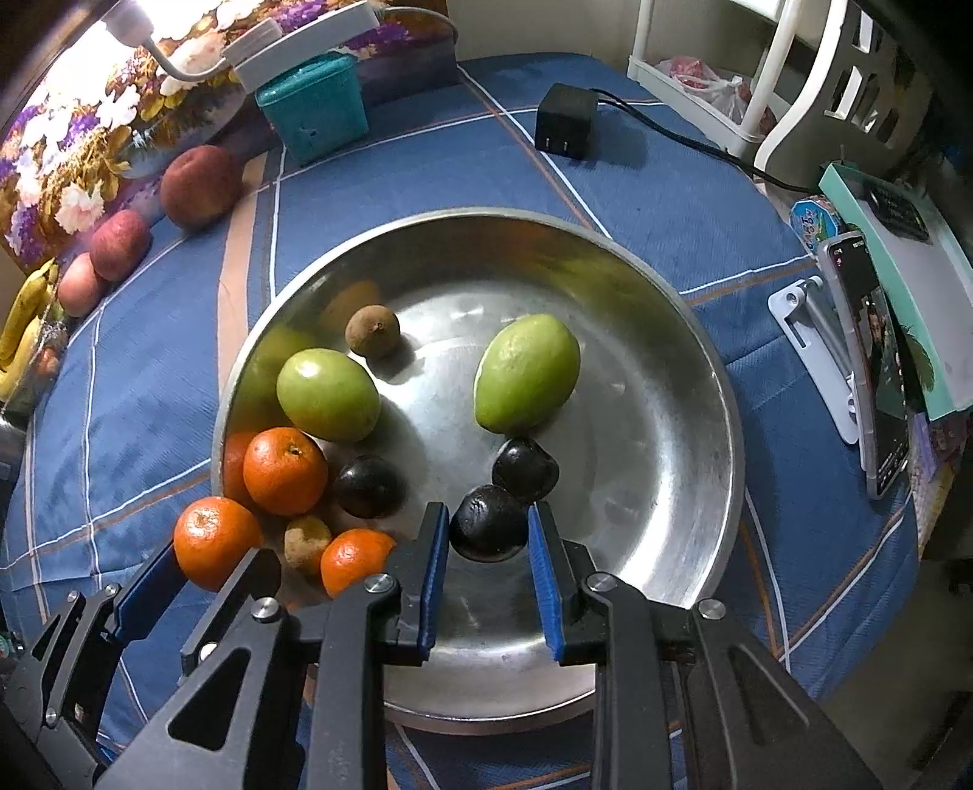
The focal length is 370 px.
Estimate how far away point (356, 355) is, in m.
0.183
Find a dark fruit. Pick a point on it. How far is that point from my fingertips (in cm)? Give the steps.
Where the fingertips would meet: pixel (487, 520), depth ≈ 12.9 cm
Dark fruit: pixel (488, 527), depth ≈ 11.6 cm
Forward = object depth − fingertip depth = 11.6 − 12.9 = -1.3 cm
Right of the fingertips ≈ 0.0 cm
Down from the fingertips ≈ -0.1 cm
Straight-line distance = √(forward² + right² + down²) = √((-1.3)² + 0.0² + (-0.1)²) = 1.3 cm
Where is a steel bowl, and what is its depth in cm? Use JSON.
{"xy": [646, 445], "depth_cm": 16.2}
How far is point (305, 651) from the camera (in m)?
0.065
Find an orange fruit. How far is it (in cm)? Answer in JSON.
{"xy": [356, 555], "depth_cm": 12.9}
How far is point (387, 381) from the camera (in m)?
0.179
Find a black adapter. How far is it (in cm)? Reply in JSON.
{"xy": [565, 113], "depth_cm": 18.6}
